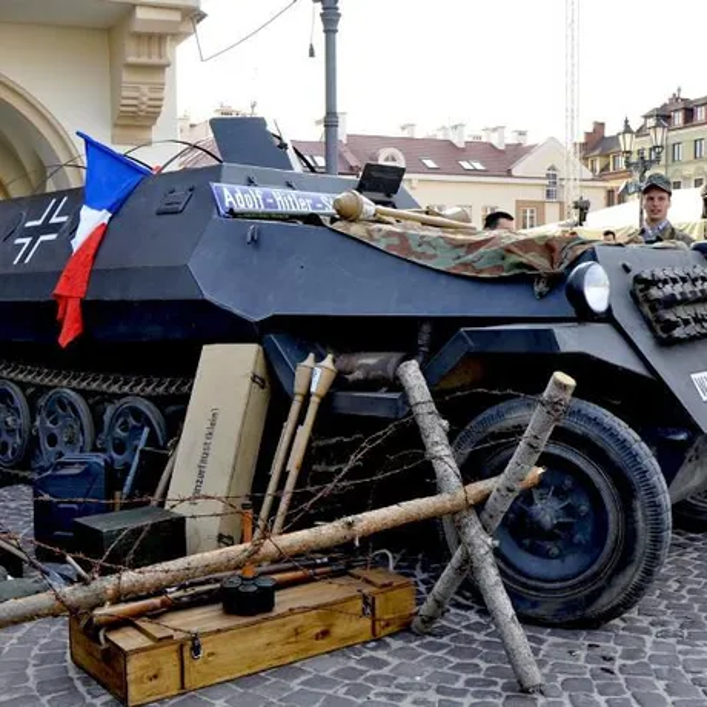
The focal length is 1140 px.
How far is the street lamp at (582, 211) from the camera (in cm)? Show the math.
Edges: (583, 197), (576, 225)
Real size ≈ 21.8 cm
Size in the image = √((583 − 576)² + (225 − 197)²) = 29 px
Distance from the camera = focal length × real size / size in the image = 1140 × 21.8 / 29 = 857.0 cm
